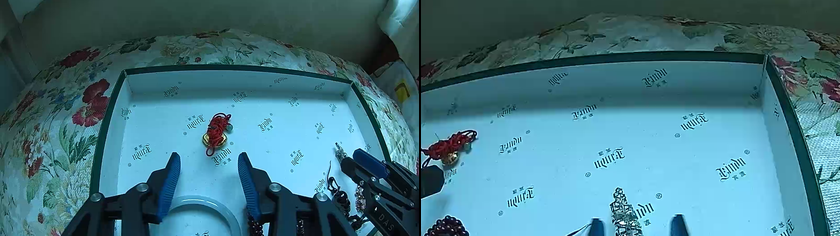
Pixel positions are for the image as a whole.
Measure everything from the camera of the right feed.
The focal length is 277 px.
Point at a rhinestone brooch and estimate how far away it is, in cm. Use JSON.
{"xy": [629, 235], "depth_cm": 12.6}
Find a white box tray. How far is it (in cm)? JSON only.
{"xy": [680, 90], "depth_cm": 18.8}
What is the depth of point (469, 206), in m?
0.157
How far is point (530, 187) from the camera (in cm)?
16.0
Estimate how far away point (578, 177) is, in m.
0.160
